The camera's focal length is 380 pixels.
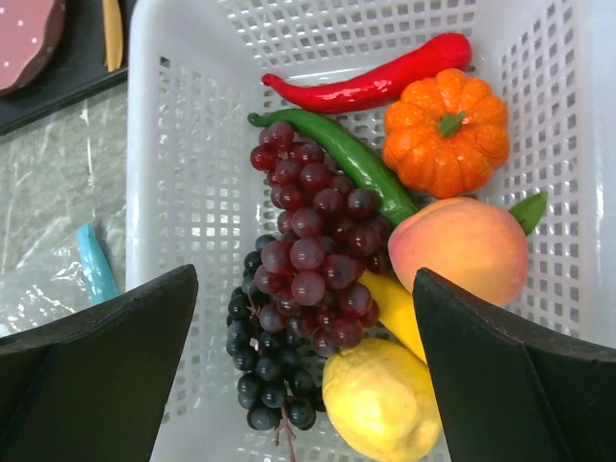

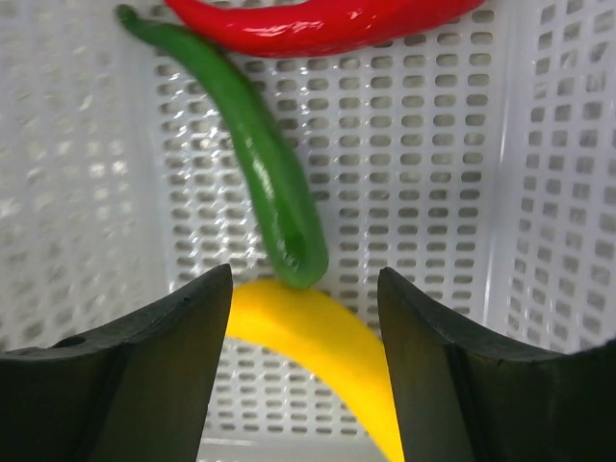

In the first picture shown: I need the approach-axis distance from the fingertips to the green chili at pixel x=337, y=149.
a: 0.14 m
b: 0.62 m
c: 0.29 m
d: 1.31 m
a
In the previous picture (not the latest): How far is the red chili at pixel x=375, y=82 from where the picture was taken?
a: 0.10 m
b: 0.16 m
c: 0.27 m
c
